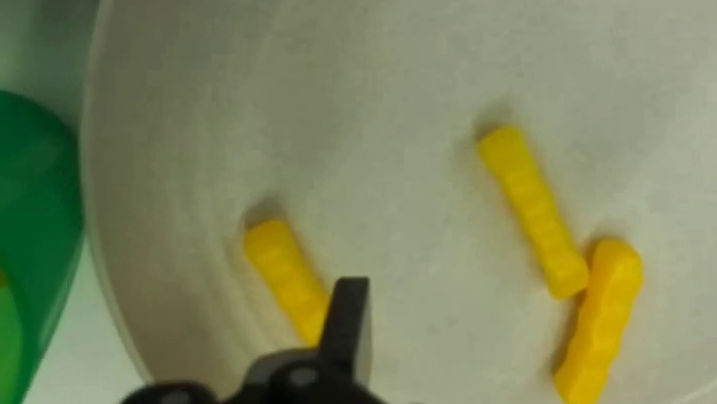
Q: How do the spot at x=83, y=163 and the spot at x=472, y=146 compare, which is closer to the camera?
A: spot at x=83, y=163
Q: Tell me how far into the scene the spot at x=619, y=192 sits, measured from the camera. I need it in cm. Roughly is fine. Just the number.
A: 20
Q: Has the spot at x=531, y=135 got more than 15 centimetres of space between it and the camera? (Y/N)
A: Y
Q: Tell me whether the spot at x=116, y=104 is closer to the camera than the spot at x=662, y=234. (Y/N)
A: Y
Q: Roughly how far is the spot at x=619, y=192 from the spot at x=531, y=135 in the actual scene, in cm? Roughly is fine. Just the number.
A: 3
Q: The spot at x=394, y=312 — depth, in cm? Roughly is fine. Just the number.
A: 22
